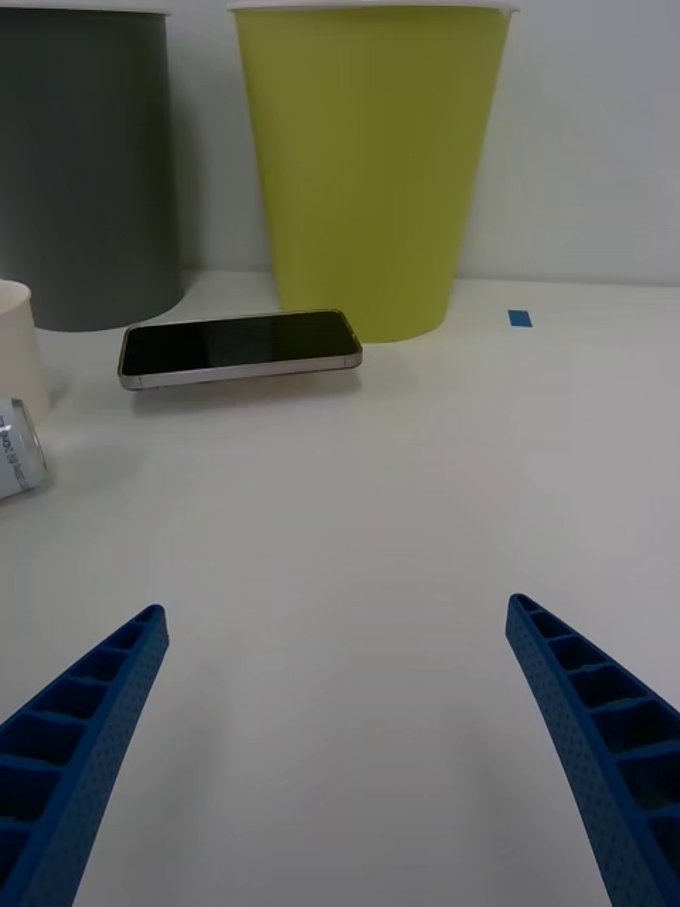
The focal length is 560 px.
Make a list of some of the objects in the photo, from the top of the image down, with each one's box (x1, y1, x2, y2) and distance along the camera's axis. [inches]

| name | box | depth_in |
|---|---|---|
| yellow-green bin | [231, 0, 513, 342] | 14.3 |
| dark gray bin | [0, 7, 181, 330] | 17.3 |
| blue square sticker | [509, 310, 533, 327] | 20.4 |
| black smartphone | [119, 310, 363, 391] | 14.7 |

